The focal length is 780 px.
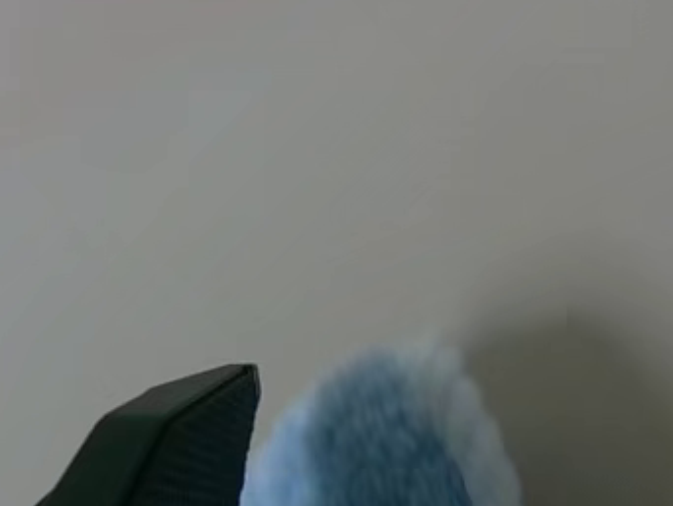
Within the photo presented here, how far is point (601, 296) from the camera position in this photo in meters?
0.111

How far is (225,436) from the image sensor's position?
0.295 ft

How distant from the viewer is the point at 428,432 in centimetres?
9.8

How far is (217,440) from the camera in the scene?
87mm

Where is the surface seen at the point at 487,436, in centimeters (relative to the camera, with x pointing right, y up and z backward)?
(1.9, -2.4, -9.8)

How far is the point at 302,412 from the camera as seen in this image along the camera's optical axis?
10.7 centimetres

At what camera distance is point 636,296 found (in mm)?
108

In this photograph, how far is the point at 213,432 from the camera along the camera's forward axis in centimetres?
8.6

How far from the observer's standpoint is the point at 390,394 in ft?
0.331

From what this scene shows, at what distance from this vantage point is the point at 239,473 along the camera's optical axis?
0.094m
